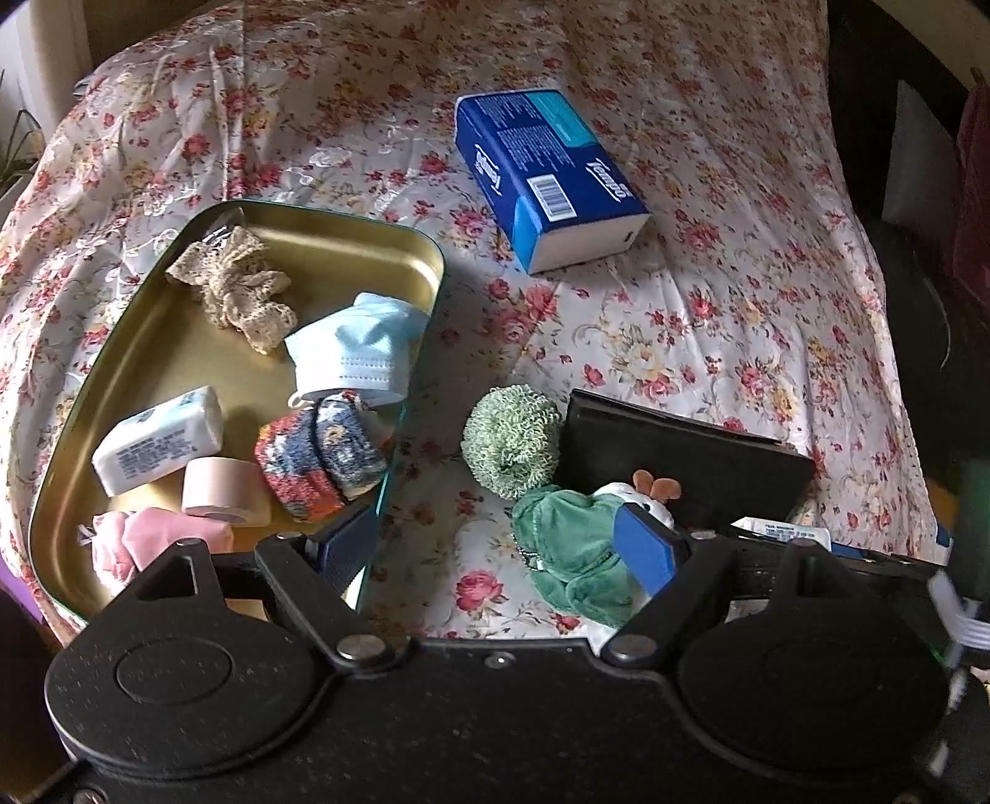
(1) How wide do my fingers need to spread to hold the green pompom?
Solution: 5.3cm
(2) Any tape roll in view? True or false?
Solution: true
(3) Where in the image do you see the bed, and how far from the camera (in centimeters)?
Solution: x=712, y=310, 35.3cm
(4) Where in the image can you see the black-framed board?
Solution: I can't tell, because I don't see any black-framed board.
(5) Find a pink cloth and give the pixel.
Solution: x=146, y=542
